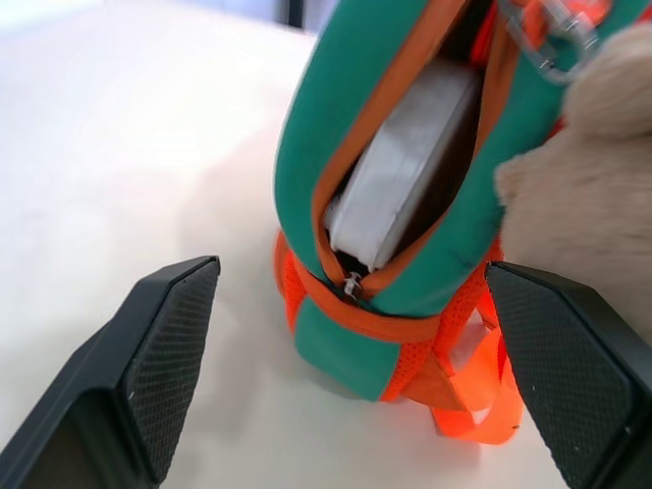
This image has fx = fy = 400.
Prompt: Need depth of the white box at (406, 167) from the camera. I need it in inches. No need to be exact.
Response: approx. 4 in

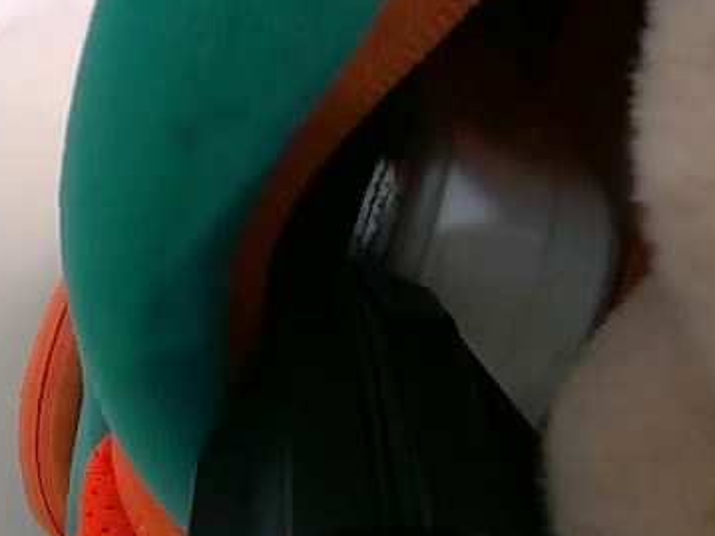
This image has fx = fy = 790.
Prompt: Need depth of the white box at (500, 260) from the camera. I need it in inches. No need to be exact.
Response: approx. 4 in

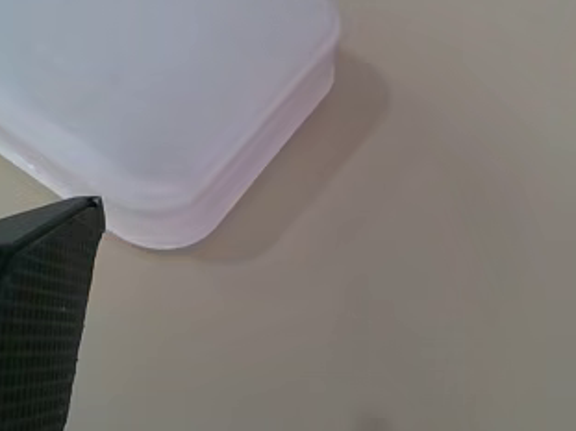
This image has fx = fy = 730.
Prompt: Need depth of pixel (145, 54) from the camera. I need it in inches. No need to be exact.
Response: approx. 7 in

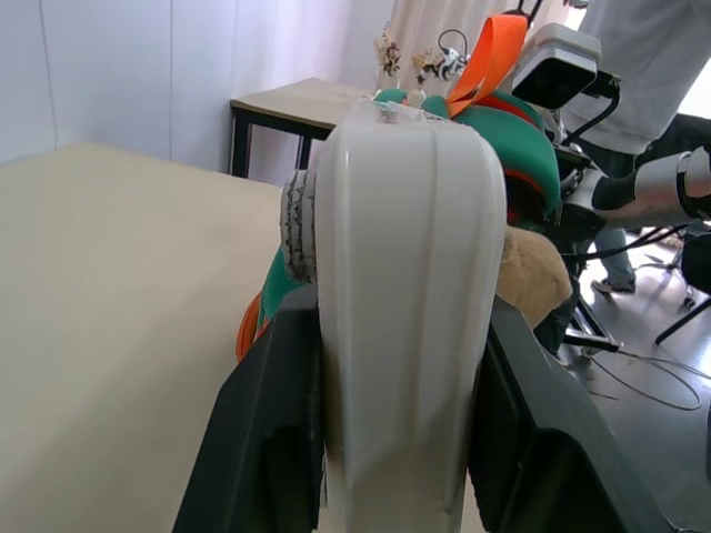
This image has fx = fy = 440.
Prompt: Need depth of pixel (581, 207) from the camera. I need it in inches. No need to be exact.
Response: approx. 16 in

